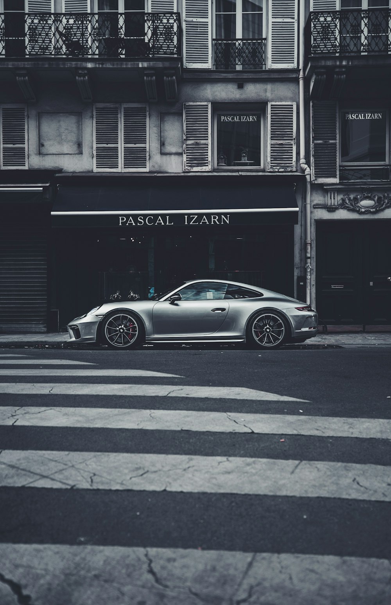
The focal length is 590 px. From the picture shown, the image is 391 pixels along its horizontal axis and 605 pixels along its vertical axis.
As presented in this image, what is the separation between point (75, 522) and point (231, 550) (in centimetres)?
87

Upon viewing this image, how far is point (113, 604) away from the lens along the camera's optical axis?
233 cm

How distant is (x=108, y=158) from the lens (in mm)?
16453

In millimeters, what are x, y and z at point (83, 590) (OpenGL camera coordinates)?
(-464, -1197, -2432)

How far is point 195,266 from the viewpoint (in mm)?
16391

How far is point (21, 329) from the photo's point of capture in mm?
15977

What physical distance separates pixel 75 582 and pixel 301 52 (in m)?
16.4

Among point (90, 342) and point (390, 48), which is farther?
point (390, 48)

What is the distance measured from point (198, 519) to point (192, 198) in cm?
1315

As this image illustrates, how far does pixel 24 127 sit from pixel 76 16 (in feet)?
10.9

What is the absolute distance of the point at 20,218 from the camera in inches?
630

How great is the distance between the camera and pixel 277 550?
280 cm

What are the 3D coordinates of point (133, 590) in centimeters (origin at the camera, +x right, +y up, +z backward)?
(-26, -120, -243)

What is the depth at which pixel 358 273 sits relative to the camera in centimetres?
1622

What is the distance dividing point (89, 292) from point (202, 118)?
229 inches

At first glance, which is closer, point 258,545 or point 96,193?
point 258,545

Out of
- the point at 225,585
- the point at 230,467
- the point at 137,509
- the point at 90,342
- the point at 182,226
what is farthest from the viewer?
the point at 182,226

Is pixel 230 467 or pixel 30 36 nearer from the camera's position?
pixel 230 467

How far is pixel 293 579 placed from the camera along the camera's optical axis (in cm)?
253

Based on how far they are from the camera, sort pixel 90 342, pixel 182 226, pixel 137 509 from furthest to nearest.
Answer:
pixel 182 226
pixel 90 342
pixel 137 509

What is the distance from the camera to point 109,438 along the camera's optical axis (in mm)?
4656

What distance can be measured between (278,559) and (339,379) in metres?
4.75

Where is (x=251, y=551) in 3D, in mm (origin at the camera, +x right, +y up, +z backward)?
(267, -1185, -2789)
